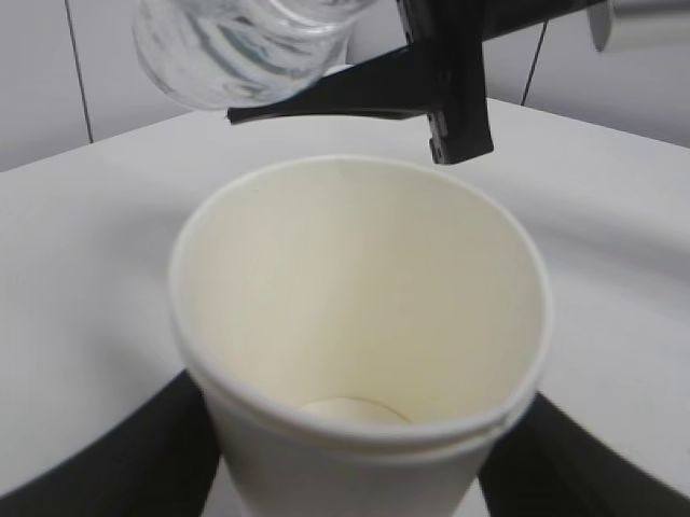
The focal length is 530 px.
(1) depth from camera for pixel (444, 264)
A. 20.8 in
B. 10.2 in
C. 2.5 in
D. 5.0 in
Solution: D. 5.0 in
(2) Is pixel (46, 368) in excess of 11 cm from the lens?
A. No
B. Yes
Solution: B. Yes
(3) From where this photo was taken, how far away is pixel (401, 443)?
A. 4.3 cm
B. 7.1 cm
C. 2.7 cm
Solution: B. 7.1 cm
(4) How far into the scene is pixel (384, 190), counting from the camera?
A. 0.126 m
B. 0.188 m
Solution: A. 0.126 m
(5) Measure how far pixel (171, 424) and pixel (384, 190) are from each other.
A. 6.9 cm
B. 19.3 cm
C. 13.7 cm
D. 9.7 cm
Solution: A. 6.9 cm
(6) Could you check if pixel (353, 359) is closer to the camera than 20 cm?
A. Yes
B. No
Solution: A. Yes
